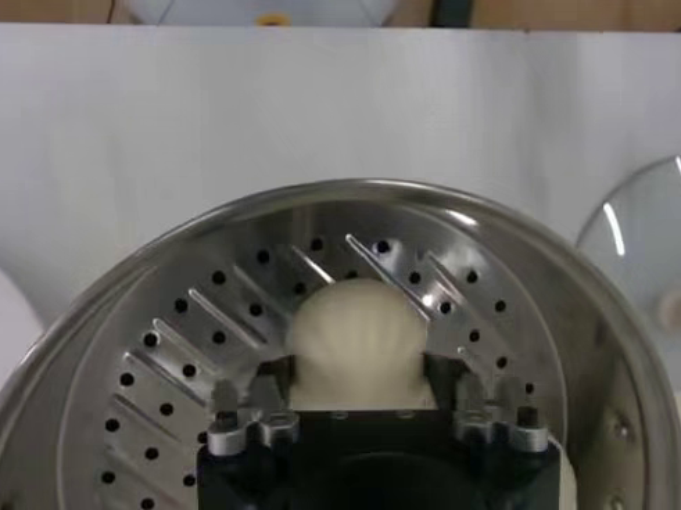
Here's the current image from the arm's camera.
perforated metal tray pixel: <192, 354>
